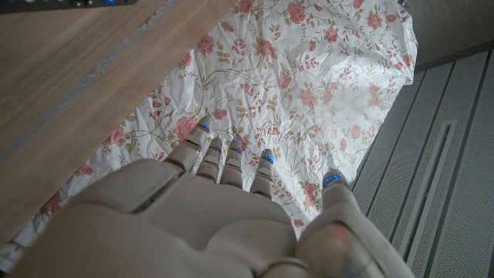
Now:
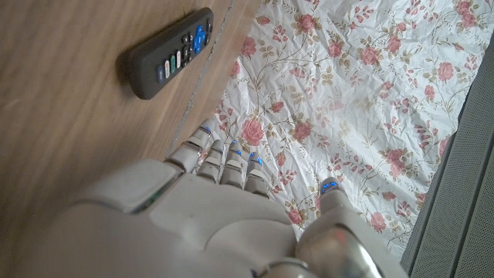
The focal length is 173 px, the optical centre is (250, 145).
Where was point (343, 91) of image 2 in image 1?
[282, 121]
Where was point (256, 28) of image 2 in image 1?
[218, 30]
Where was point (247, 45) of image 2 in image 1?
[205, 43]
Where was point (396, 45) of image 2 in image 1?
[328, 98]
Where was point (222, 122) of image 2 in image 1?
[155, 109]
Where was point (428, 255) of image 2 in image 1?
out of view
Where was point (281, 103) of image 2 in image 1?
[225, 111]
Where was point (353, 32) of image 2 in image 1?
[300, 74]
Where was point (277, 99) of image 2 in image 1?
[222, 106]
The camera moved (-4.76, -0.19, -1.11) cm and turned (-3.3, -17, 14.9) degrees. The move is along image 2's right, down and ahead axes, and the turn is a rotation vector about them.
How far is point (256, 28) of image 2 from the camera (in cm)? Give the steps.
In image 1: (218, 30)
Lens distortion: small, but non-square pixels can throw off triangulation
Estimated depth ~ 57.9 cm
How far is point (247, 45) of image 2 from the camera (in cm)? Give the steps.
In image 1: (205, 43)
Lens distortion: small, but non-square pixels can throw off triangulation
Estimated depth ~ 58.0 cm
